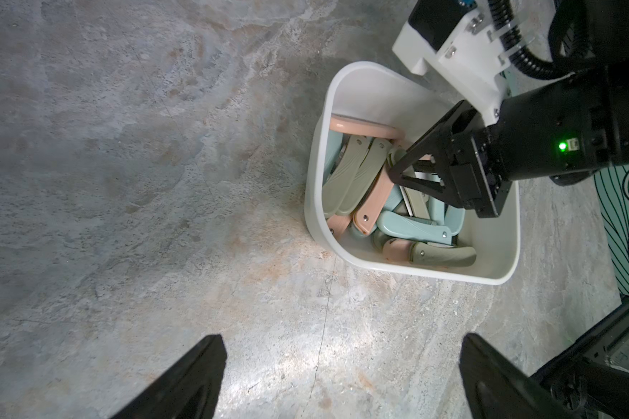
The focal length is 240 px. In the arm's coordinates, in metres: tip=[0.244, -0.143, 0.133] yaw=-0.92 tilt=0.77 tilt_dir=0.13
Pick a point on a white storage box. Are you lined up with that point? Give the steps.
White storage box: at (369, 92)
Spot straight below the gripper: (276, 296)
Gap right in the picture ~ 0.071 m
Gap up in the picture ~ 0.176 m
Picture right, in the arm's axes = (cos(yaw), sin(yaw)) = (cos(-0.92), sin(-0.92)) = (0.606, -0.796)
Picture up, in the arm's axes = (-sin(yaw), cos(yaw)) = (0.796, 0.606)
Move = gap right * picture right + gap up * picture up = 0.071 * (0.606, -0.796) + 0.176 * (0.796, 0.606) = (0.183, 0.050) m
New position = tip + move = (0.244, -0.143) + (0.183, 0.050) = (0.427, -0.093) m
Length of the move = sqrt(0.183**2 + 0.050**2) = 0.190 m
Lined up (within 0.02 m)? 0.190 >= 0.02, so no
